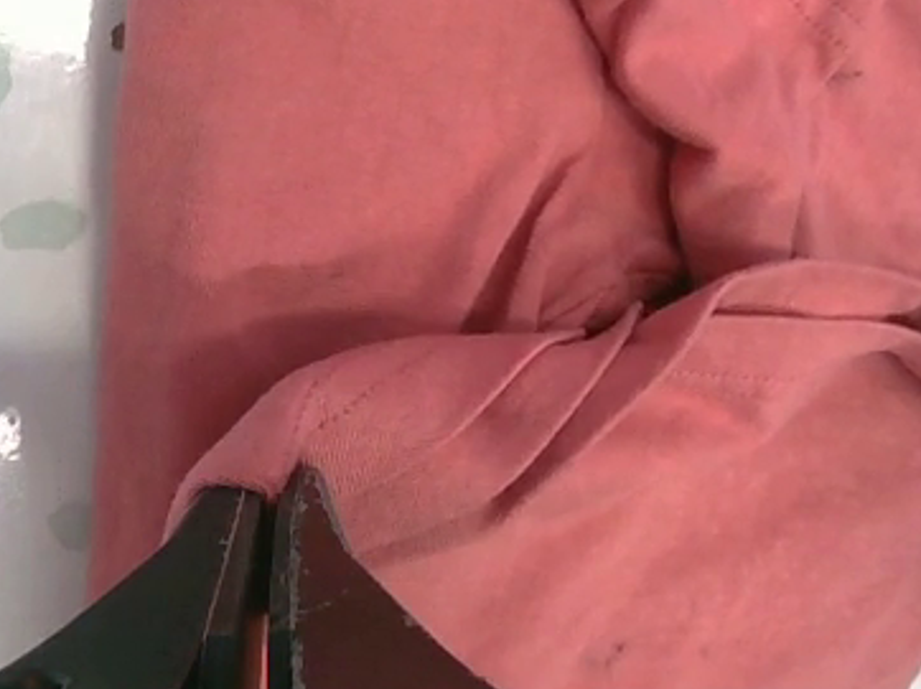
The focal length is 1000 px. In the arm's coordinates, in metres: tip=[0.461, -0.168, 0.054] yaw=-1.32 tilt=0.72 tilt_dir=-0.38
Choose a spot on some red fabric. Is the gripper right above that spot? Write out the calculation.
Red fabric: pixel (583, 41)
Going straight down, the gripper lands at: (203, 418)
Offset right in the image ≈ 0.081 m
Offset up in the image ≈ 0.063 m
Image right, in the arm's axes = (cos(yaw), sin(yaw)) = (cos(-1.32), sin(-1.32)) = (0.248, -0.969)
Image up, in the arm's axes = (-sin(yaw), cos(yaw)) = (0.969, 0.248)
Move = offset right * image right + offset up * image up = 0.081 * (0.248, -0.969) + 0.063 * (0.969, 0.248) = (0.081, -0.063) m
Target = tip + move = (0.461, -0.168) + (0.081, -0.063) = (0.542, -0.231) m
Length of the move = sqrt(0.081^2 + (-0.063)^2) = 0.103 m
Lined up (within 0.02 m)? 0.103 >= 0.02, so no
